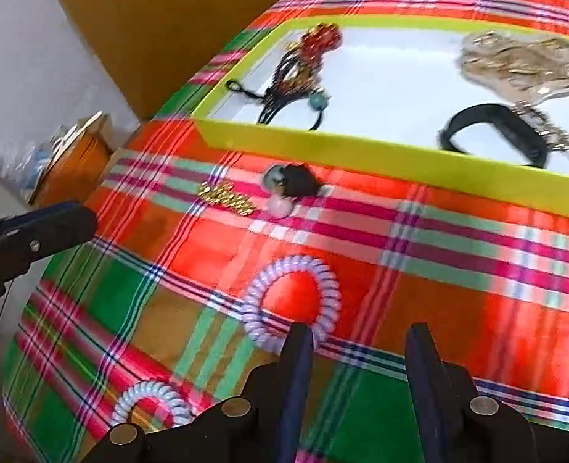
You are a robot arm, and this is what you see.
**Checking: how far is the surface at (140, 342) from my camera right now?**
21.2 centimeters, roughly.

**Work out how far the surface at (287, 321) is from the camera's viewpoint.**
The surface at (287, 321) sits about 18.7 centimeters away.

**I'd like to know which is nearer the camera: the surface at (188, 44) or the surface at (216, 351).**
Should be the surface at (216, 351).

**Okay, the surface at (528, 233) versus the surface at (56, 358): which one's closer to the camera?**
The surface at (528, 233), by the look of it.

**Please tell me the depth of the surface at (380, 77) as seen from the camera.**
Roughly 27.1 centimeters from the viewpoint.

